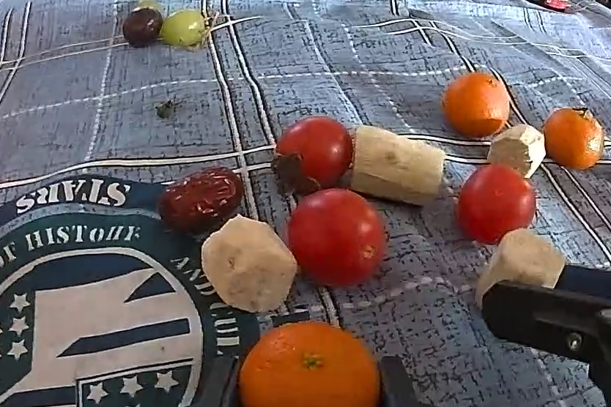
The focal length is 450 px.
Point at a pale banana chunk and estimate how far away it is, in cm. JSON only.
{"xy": [525, 255], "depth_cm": 13.3}
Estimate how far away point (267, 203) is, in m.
0.17
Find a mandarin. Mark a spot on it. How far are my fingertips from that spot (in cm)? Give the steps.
Where the fingertips would meet: at (307, 370), depth ~ 13.1 cm
Mandarin: at (308, 391), depth ~ 9.7 cm
Ahead = object depth - fingertip depth = 9.7 - 13.1 = -3.4 cm
Right of the fingertips ~ 0.0 cm
Down from the fingertips ~ -0.4 cm
Distance = sqrt(ahead**2 + right**2 + down**2) = sqrt((-3.4)**2 + 0.0**2 + (-0.4)**2) = 3.4 cm
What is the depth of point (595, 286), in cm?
12.9
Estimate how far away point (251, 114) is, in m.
0.21
